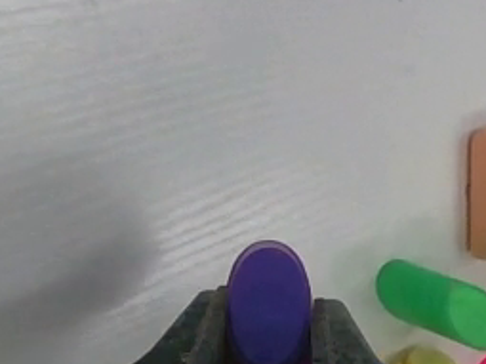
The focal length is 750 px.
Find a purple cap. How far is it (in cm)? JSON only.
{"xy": [269, 284], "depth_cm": 13.1}
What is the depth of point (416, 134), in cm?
21.6
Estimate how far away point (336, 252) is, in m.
0.208
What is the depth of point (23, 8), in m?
0.153
